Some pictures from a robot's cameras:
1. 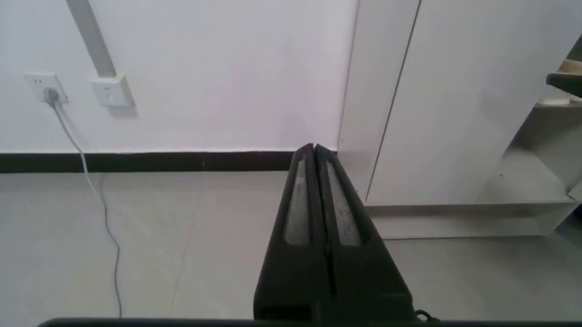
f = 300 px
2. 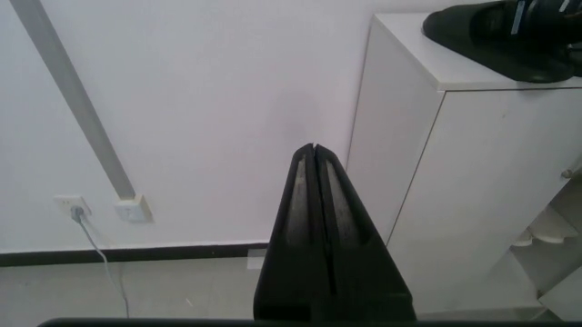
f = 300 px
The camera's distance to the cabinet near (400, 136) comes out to 44.4 centimetres.
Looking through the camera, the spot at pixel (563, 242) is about 72.2 centimetres away.
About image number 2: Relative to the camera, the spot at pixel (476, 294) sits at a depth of 81.7 centimetres.
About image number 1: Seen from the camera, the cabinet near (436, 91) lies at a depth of 48.6 centimetres.
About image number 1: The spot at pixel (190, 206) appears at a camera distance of 82.3 centimetres.
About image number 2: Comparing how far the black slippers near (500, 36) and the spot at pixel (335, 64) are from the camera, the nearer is the black slippers near (500, 36).
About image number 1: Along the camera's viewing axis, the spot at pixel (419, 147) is 56.6 centimetres out.
